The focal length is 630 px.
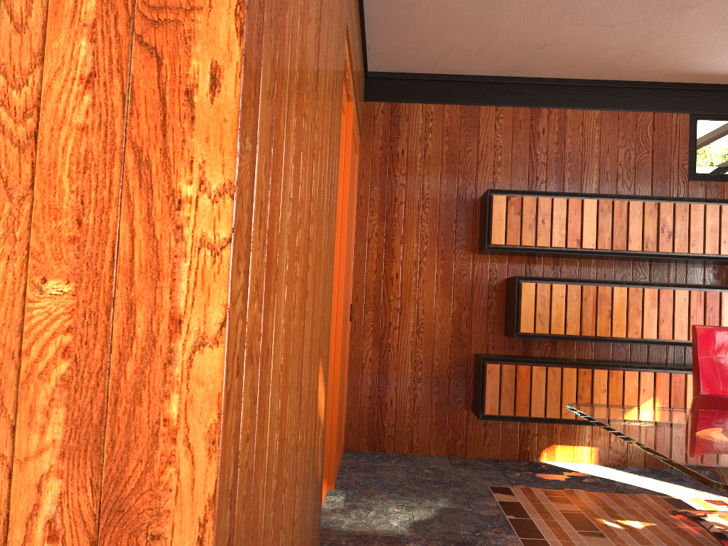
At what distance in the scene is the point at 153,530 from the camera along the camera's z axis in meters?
0.81

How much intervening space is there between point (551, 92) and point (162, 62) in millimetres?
3901

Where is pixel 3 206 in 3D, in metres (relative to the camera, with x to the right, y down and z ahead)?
(-0.48, -0.09, 0.84)

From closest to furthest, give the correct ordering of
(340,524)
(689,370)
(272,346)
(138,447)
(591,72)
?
(138,447)
(272,346)
(340,524)
(689,370)
(591,72)

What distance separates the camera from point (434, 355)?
167 inches

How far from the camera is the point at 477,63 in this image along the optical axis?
410 centimetres

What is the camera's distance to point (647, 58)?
389 centimetres

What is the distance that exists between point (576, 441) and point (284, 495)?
3.23 meters

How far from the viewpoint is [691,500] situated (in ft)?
11.3

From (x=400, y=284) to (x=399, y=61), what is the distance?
147 cm

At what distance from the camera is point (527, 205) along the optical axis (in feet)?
13.0

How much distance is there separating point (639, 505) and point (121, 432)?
3.18m

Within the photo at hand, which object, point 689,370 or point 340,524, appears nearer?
point 340,524

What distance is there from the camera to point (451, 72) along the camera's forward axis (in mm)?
4270

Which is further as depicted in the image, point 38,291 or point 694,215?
point 694,215

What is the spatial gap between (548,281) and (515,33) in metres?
1.50

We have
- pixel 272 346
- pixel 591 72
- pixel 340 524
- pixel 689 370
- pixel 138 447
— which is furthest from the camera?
pixel 591 72

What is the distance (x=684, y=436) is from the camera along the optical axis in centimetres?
183

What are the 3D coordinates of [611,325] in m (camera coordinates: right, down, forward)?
(1.54, 0.32, 3.92)

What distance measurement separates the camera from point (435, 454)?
419 centimetres

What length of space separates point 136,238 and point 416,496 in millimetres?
2762

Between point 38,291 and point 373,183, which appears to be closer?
point 38,291

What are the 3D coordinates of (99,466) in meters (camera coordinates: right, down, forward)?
(-0.34, 0.25, 0.82)
